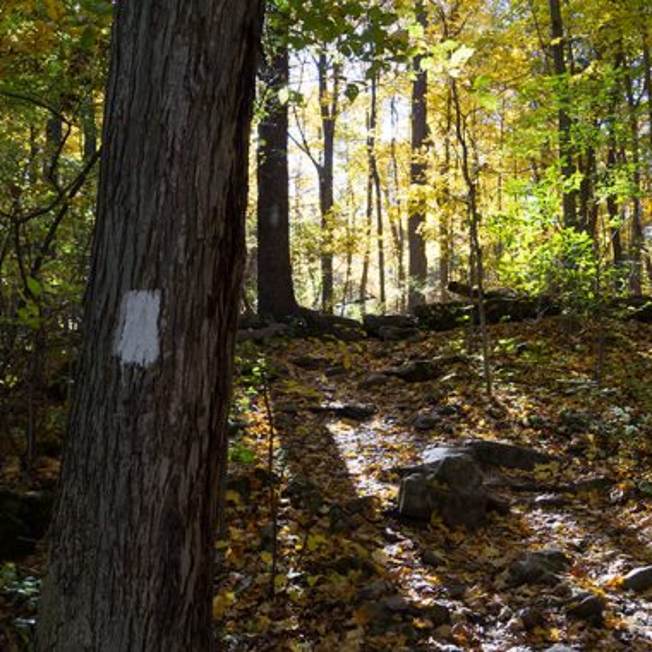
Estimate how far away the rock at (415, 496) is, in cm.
515.6
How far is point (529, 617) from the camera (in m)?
3.966
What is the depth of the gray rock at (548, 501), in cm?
571.5
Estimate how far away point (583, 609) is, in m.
4.070
